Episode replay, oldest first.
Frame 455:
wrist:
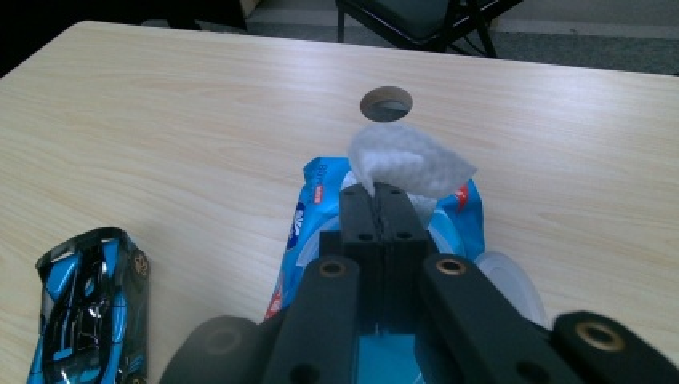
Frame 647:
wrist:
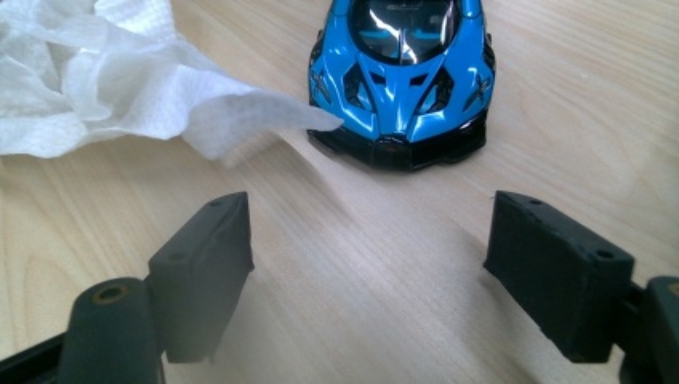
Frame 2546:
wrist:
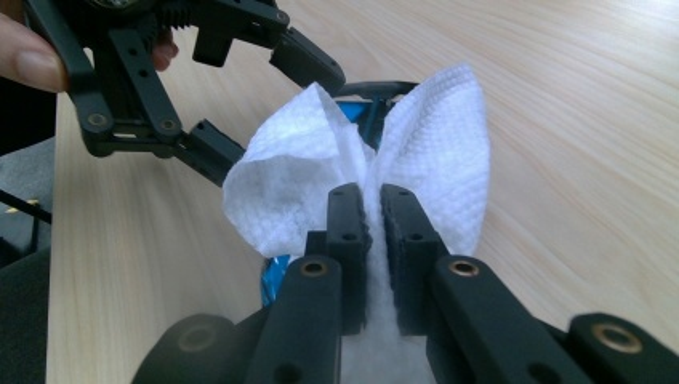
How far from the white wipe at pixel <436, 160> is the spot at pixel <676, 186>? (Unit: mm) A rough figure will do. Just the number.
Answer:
142
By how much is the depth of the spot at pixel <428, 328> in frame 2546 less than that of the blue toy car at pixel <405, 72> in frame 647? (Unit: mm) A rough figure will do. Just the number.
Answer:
50
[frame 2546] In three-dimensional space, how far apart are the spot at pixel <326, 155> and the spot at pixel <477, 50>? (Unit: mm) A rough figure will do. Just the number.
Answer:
216
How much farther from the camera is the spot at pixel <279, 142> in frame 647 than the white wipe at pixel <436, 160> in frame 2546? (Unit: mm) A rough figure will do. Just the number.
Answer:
28
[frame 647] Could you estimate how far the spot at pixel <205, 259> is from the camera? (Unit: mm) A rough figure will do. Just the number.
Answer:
63
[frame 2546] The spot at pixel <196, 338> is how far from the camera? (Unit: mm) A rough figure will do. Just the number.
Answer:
52
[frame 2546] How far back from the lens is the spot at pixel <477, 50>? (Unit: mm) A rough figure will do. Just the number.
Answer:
262
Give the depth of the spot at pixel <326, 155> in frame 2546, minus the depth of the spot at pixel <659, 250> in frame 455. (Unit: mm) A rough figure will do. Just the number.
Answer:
-116
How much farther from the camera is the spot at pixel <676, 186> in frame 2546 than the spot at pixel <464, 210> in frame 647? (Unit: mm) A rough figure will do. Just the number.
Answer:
49
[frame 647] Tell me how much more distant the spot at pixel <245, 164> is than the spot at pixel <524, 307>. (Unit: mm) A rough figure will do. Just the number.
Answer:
56
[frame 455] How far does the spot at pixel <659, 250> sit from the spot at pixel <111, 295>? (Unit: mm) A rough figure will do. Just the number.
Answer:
358
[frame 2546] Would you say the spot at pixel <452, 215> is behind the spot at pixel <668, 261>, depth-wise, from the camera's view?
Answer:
No
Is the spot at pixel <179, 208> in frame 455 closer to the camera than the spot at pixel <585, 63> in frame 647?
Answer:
No
